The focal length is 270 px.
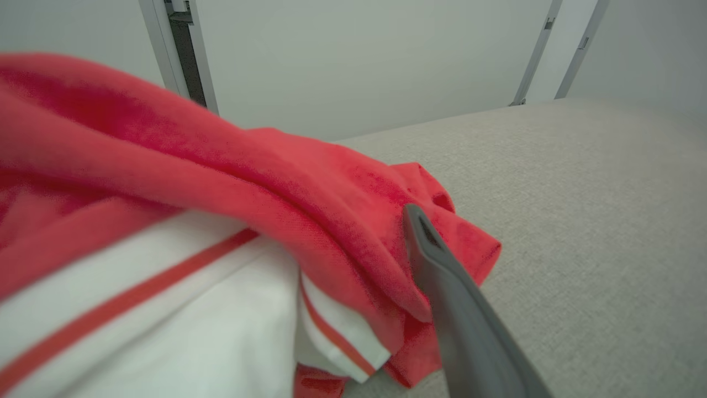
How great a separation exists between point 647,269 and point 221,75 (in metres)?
0.61

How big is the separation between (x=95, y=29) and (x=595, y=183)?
0.66 meters

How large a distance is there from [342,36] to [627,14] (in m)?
0.75

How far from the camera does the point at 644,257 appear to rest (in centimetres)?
20.4

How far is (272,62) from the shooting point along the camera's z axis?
515 millimetres

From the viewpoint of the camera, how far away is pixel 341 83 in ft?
2.03

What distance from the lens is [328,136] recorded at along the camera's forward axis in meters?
0.68

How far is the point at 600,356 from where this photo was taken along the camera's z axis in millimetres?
146

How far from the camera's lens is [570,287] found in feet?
0.60

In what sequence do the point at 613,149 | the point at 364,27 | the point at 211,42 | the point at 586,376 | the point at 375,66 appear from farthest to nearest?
the point at 375,66
the point at 364,27
the point at 211,42
the point at 613,149
the point at 586,376

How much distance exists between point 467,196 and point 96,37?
535mm

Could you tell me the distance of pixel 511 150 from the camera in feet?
1.06

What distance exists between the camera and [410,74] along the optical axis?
71.1 centimetres

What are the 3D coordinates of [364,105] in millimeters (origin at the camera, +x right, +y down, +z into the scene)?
(37, -235, 690)

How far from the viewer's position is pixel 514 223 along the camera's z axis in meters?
0.23

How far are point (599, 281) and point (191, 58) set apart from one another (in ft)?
1.94

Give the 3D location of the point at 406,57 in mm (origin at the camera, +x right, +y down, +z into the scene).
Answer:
(142, -352, 673)

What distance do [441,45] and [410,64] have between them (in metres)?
0.10

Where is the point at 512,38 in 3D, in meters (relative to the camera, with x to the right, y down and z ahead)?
(0.527, -0.517, 0.852)

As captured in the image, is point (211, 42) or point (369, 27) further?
point (369, 27)

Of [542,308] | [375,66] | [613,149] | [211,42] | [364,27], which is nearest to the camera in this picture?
[542,308]

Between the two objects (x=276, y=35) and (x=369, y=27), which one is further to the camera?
(x=369, y=27)

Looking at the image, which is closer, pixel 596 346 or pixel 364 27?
pixel 596 346
